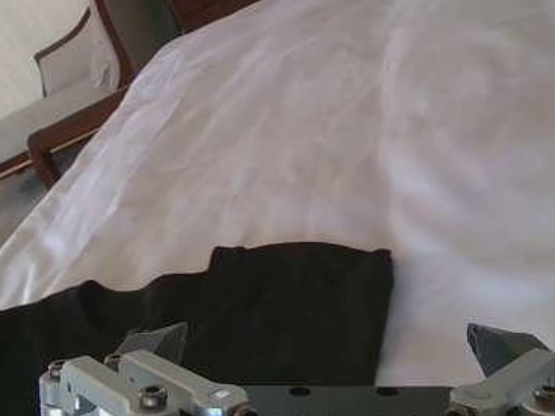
closer: the spot at pixel x=528, y=294 or the spot at pixel x=527, y=201: The spot at pixel x=528, y=294.
camera-to-T-shirt at x=277, y=295 distance: 456mm.
farther item, the spot at pixel x=428, y=91 vs the spot at pixel x=303, y=312: The spot at pixel x=428, y=91.
closest to lens, the spot at pixel x=307, y=322 or the spot at pixel x=209, y=38: The spot at pixel x=307, y=322.
the spot at pixel x=325, y=251 z-depth: 469mm.
distance the spot at pixel x=325, y=251 to the T-shirt at x=277, y=295: 52mm.
distance from the spot at pixel x=527, y=201 to the spot at pixel x=528, y=294: 84mm.
